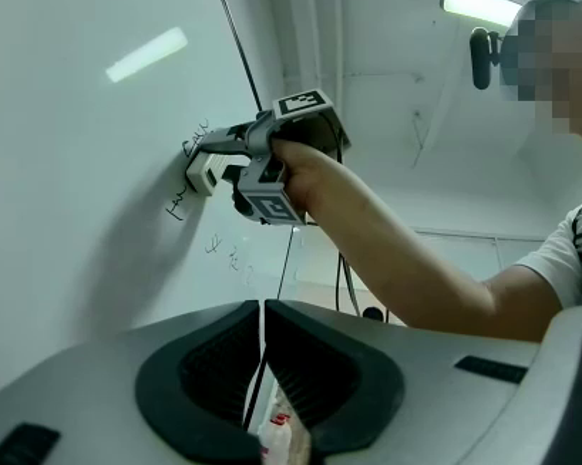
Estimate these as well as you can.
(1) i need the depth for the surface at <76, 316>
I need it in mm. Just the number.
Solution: 139
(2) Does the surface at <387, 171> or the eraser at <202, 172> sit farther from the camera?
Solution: surface at <387, 171>
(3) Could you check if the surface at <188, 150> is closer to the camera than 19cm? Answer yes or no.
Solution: no
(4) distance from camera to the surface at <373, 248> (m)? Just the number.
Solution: 0.202
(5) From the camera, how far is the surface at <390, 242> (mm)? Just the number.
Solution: 197
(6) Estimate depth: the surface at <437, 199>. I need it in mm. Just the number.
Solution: 2352
